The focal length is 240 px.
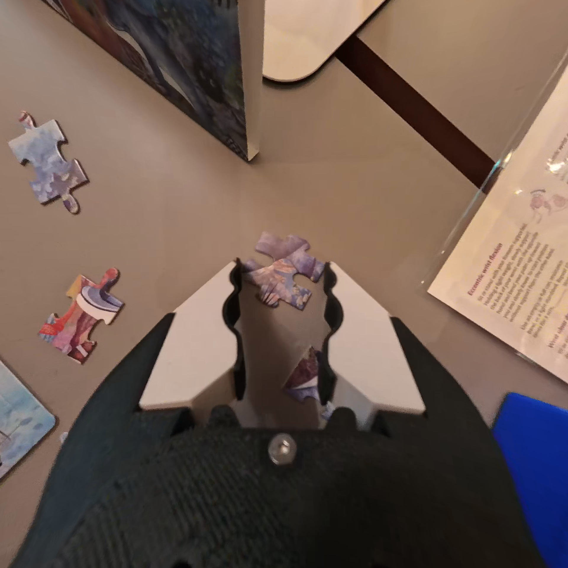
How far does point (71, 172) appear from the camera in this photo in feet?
0.513

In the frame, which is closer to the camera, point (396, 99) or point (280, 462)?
point (280, 462)

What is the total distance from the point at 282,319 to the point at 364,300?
67 mm

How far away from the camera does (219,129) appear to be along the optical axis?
5.79 inches

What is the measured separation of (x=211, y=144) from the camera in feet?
0.523

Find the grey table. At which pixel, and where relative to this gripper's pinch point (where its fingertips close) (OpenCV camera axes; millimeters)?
(184, 215), offset (-66, -31, 4)

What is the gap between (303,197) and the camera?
0.158m

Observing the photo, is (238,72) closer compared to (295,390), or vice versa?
(238,72)

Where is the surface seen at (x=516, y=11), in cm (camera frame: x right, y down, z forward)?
(16.0, -18.7, 16.3)

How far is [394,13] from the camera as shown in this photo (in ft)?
0.537

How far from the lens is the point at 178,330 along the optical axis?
8.4 cm

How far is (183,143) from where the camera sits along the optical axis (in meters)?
0.159

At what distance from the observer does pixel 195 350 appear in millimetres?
77

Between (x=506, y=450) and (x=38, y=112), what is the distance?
359 millimetres

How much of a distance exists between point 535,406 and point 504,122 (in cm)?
17.9

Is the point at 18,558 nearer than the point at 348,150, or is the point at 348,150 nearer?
the point at 18,558

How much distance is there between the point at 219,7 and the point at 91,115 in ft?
0.428

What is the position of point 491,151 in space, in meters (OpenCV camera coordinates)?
(0.139, -0.089, 0.160)
